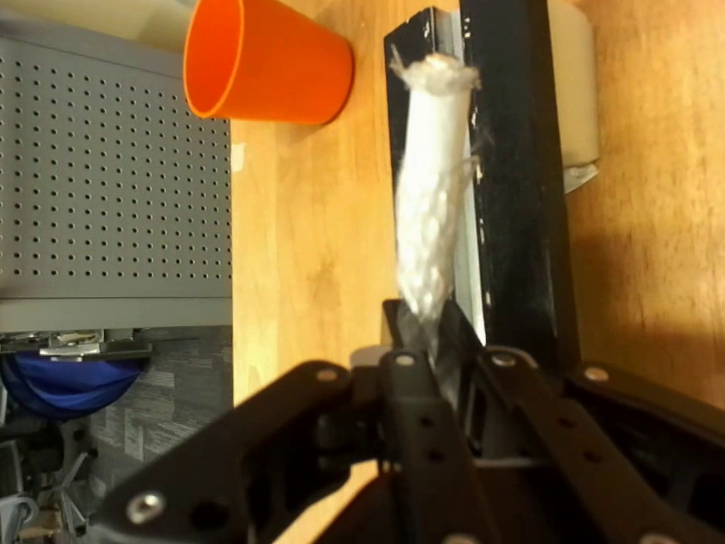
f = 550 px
What is the distance between the camera and pixel (153, 189)? I'd say 970mm.
What is the distance between the camera and pixel (643, 26)? I'd say 212mm.
What is the distance between the camera and pixel (113, 459)? I'd say 3149mm.
What is the distance between the camera and pixel (0, 406)? I'd say 3557mm.
What is the distance between the camera and pixel (384, 105)? I'd say 320mm.
